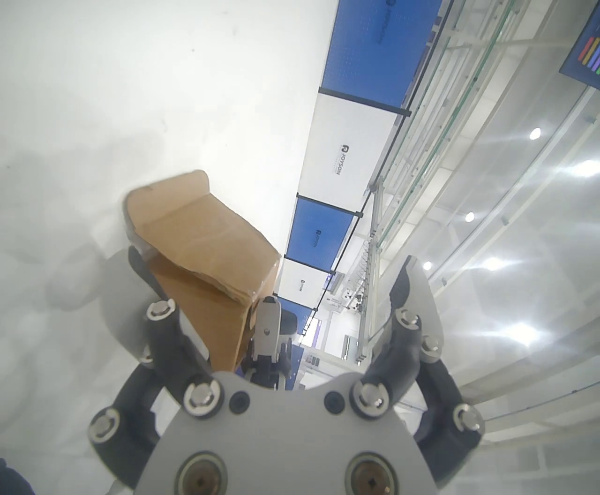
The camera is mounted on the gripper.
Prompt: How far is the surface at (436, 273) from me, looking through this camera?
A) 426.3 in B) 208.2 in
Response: B

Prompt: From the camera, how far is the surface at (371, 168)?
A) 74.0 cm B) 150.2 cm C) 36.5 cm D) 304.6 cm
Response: D

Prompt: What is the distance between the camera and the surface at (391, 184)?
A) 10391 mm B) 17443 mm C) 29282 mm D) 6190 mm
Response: D

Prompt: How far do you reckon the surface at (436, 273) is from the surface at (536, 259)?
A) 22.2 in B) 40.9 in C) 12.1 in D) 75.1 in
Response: D

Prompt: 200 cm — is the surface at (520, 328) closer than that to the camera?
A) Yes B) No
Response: B

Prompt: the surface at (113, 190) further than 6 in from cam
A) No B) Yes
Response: A

